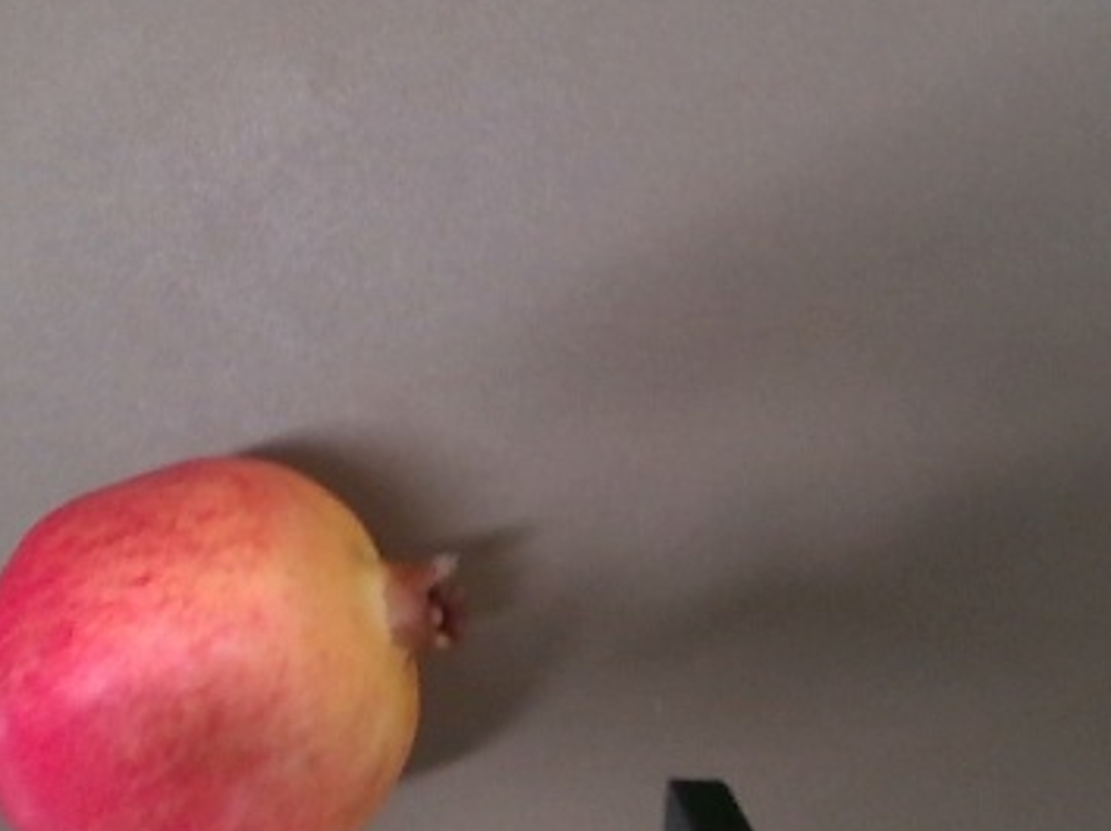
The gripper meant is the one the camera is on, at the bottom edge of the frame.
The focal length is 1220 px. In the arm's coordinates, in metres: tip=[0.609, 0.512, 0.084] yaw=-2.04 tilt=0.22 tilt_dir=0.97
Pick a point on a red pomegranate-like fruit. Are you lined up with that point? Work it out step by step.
Red pomegranate-like fruit: at (205, 675)
Spot straight below the gripper: (367, 727)
Gap right in the image ≈ -0.022 m
Gap up in the image ≈ 0.012 m
Image right, in the arm's axes = (cos(yaw), sin(yaw)) = (cos(-2.04), sin(-2.04)) = (-0.452, -0.892)
Image up, in the arm's axes = (-sin(yaw), cos(yaw)) = (0.892, -0.452)
Move = gap right × image right + gap up × image up = -0.022 × (-0.452, -0.892) + 0.012 × (0.892, -0.452) = (0.021, 0.014) m
Goal = tip + move = (0.609, 0.512) + (0.021, 0.014) = (0.630, 0.526) m
Length of the move = √(0.021² + 0.014²) = 0.025 m
Lined up (within 0.02 m)? 0.025 ≥ 0.02, so no
